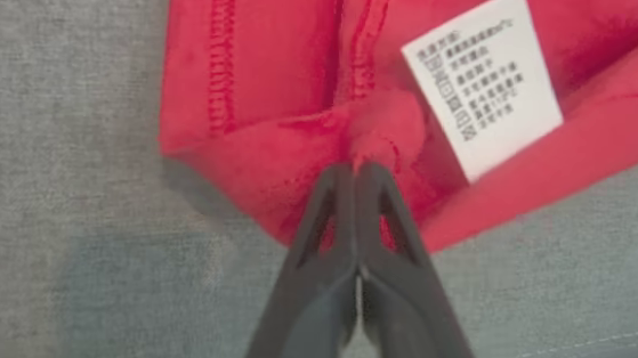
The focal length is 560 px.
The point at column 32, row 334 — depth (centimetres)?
14.8 cm
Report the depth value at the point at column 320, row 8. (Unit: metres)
0.157 m
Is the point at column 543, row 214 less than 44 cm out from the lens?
yes
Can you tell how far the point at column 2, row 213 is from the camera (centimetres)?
14.5 cm
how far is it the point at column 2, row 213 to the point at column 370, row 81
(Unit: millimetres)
96 mm
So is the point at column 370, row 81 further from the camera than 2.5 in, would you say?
yes
